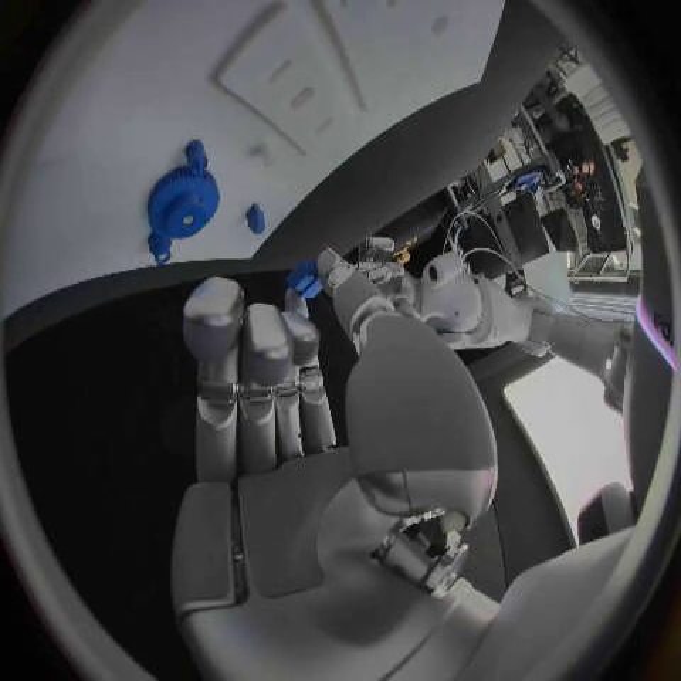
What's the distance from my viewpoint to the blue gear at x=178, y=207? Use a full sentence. The distance between the camera and the blue gear at x=178, y=207 comes out to 98 mm.
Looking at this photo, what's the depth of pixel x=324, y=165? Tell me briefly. Pixel x=324, y=165 is at a depth of 184 mm.
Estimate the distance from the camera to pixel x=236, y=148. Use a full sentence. Seen from the camera, pixel x=236, y=148 lies at a depth of 107 mm.
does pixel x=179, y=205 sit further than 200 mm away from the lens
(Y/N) N.
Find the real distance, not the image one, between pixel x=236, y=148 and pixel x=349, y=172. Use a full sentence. A straight line from pixel x=236, y=148 to pixel x=349, y=172 would be 169 mm long.
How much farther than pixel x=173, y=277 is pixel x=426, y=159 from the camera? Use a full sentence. The front-to-back separation from pixel x=173, y=277 back to pixel x=426, y=159 is 84 mm.
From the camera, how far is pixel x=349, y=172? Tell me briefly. Judging by eye, pixel x=349, y=172 is 227 mm from the camera.
